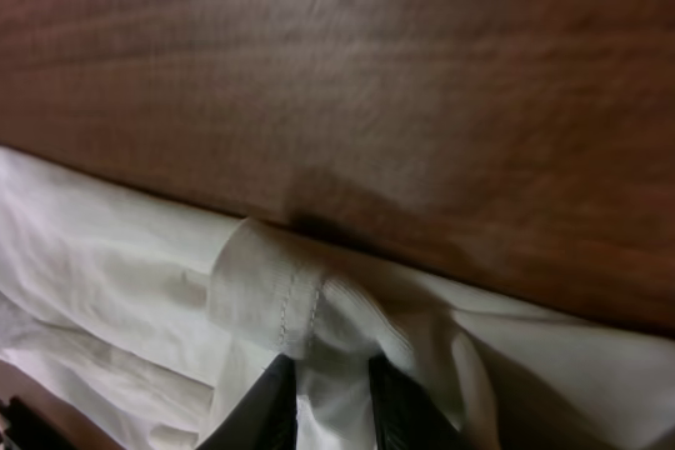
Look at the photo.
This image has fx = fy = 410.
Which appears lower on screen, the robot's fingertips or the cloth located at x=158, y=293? The robot's fingertips.
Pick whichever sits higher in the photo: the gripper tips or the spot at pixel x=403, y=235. The spot at pixel x=403, y=235.
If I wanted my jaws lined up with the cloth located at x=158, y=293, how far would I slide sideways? Left 2.5 in.
